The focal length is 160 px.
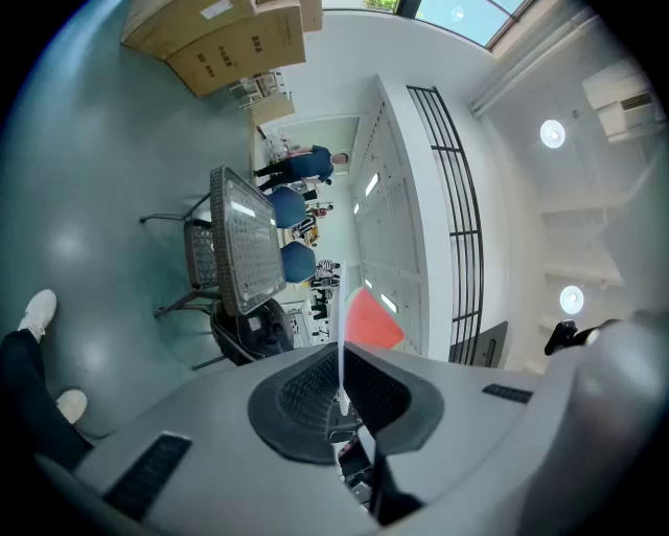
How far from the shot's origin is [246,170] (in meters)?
2.122

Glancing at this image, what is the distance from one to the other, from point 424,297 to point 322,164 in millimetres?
2811

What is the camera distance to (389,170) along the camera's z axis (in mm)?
3207

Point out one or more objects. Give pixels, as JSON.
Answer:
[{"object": "plate", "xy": [341, 314]}, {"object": "watermelon", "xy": [372, 318]}]

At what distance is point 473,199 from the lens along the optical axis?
2172 mm

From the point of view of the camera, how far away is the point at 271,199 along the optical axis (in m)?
1.488

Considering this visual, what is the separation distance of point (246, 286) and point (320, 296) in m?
6.822

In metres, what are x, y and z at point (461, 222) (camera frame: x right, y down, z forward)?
(2.109, -0.720, 2.234)

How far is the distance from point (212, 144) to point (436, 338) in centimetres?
405.5

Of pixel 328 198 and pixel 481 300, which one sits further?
pixel 328 198

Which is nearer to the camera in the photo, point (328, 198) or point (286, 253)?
point (286, 253)

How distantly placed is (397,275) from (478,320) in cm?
205.3

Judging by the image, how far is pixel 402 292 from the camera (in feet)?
11.992

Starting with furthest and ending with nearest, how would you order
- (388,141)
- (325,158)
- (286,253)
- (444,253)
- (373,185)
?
(373,185) > (388,141) > (325,158) > (444,253) > (286,253)

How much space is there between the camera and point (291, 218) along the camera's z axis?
4.985 ft

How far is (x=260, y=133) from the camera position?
2945mm

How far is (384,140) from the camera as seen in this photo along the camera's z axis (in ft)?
10.133

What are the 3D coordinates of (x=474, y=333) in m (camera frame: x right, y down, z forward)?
(2.706, 1.363, 2.401)
